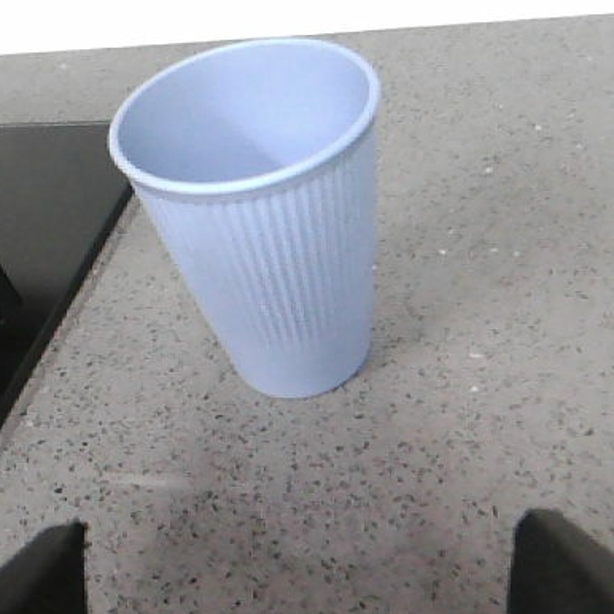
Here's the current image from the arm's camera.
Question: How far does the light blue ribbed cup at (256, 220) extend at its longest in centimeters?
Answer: about 11.3 centimetres

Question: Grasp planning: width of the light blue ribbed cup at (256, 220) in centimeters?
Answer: about 7.1 centimetres

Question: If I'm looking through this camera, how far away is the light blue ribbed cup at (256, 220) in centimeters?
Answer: about 21.6 centimetres

